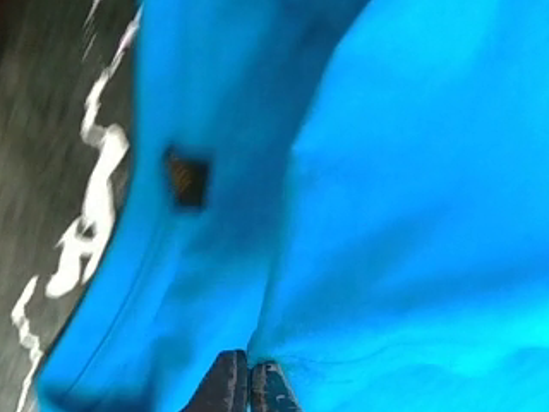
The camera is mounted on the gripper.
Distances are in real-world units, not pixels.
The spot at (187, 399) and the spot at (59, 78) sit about 10.7 cm from each other.
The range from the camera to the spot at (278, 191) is 22.1 cm.
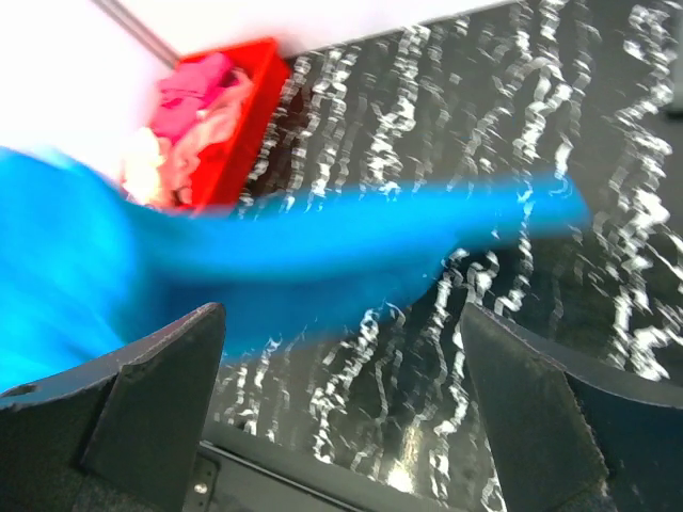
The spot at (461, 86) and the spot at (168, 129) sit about 56.7 cm from each other.
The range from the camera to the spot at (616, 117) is 49.4 cm.
